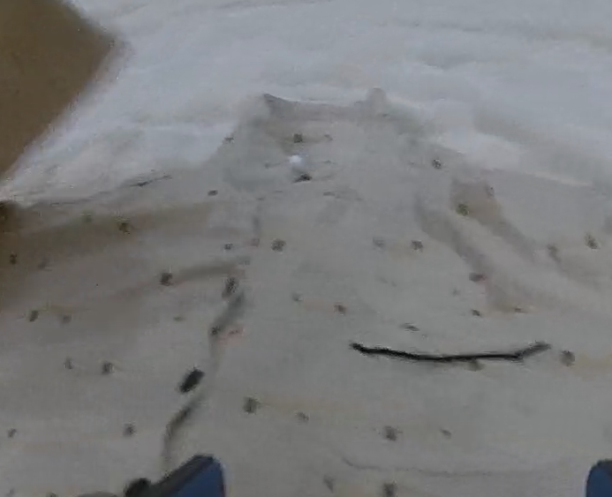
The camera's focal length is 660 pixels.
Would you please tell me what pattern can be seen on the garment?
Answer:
It has small, dark motifs scattered over a pale background.
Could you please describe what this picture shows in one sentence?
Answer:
A light-coloured garment with small dark marks is spread out on a white, wrinkled fabric surface, with blue-tipped gripper fingers visible at the bottom edge.
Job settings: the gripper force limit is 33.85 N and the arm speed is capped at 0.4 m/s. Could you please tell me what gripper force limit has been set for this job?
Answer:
33.85 N
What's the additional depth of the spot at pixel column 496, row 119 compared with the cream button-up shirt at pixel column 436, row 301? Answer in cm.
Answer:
15.9
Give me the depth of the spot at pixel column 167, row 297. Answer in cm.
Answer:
40.6
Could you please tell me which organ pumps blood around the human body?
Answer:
The heart
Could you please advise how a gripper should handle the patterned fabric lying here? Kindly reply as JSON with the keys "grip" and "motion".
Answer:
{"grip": "pinch a fold or edge of the cloth gently", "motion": "lift slowly and smoothly so it does not snag or bunch up"}
